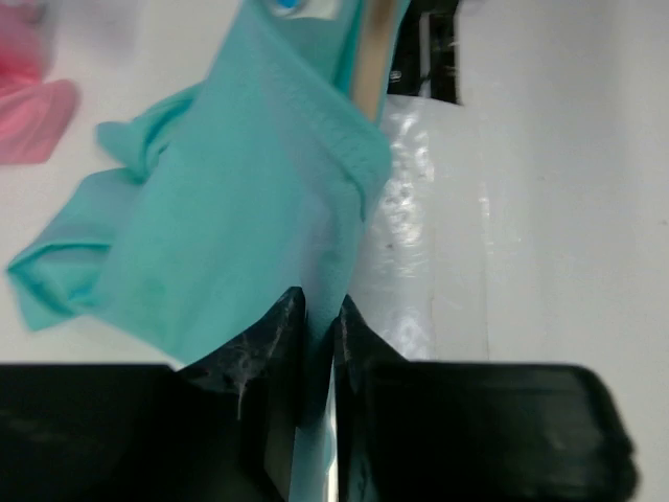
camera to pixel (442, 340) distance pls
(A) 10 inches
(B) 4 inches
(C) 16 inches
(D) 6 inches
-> (C)
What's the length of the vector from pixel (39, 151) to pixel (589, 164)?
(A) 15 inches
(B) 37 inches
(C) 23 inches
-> (C)
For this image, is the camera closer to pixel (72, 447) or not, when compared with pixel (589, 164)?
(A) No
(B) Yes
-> (B)
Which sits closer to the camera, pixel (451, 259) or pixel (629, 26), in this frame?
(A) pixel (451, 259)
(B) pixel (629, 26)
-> (A)
